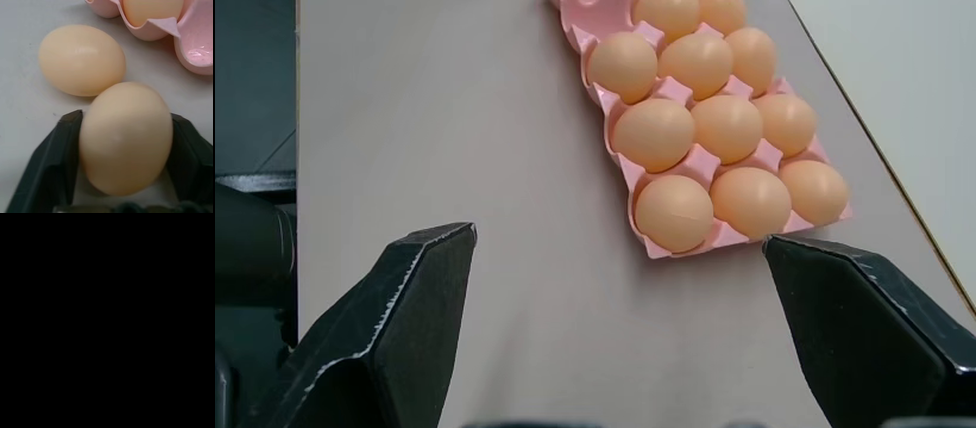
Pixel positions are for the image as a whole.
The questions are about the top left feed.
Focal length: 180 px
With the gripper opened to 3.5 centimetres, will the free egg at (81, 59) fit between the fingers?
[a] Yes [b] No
b
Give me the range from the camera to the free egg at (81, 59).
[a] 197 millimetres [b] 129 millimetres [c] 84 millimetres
c
